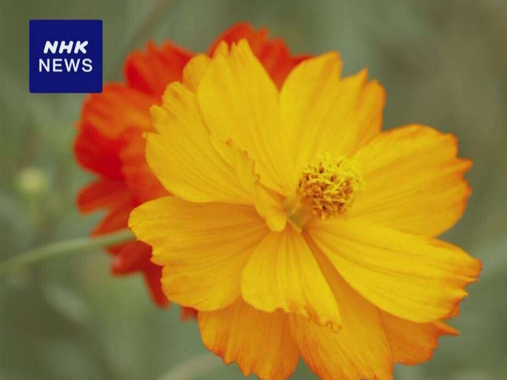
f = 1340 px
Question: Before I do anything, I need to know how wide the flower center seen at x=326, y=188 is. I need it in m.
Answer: 0.010

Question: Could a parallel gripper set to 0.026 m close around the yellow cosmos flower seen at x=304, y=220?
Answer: no

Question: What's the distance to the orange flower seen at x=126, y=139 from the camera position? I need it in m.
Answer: 0.213

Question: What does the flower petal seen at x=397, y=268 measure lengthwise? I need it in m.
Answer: 0.027

